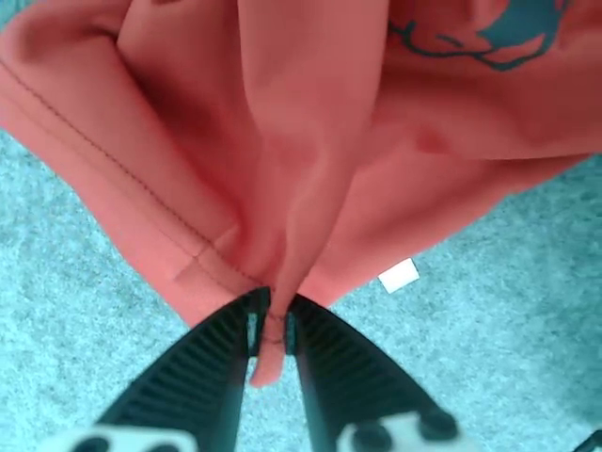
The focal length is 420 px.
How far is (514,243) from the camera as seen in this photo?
169 millimetres

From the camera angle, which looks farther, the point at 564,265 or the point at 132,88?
the point at 564,265

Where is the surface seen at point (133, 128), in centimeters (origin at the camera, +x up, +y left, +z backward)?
(3.1, 5.3, -13.6)

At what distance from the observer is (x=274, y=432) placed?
207 millimetres

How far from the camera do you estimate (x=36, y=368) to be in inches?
7.70

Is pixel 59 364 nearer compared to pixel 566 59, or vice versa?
pixel 566 59

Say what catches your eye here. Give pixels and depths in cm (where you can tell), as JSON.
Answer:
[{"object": "red shirt", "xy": [310, 160]}, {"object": "white label", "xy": [400, 275], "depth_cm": 17.5}]

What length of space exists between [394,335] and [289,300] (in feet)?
0.252

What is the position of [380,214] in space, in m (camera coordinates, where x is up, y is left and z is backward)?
(0.005, -0.029, -0.153)

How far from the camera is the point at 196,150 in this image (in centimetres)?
14.7

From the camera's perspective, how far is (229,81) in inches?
5.48

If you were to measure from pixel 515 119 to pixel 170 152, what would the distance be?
0.370 ft

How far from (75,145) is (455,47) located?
0.124 meters

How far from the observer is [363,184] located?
15.0 cm

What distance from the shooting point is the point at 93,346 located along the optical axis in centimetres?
19.0

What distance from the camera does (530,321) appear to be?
0.181m

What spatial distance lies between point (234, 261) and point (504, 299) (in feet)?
0.372

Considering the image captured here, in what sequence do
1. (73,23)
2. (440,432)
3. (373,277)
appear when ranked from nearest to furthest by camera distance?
(440,432)
(73,23)
(373,277)
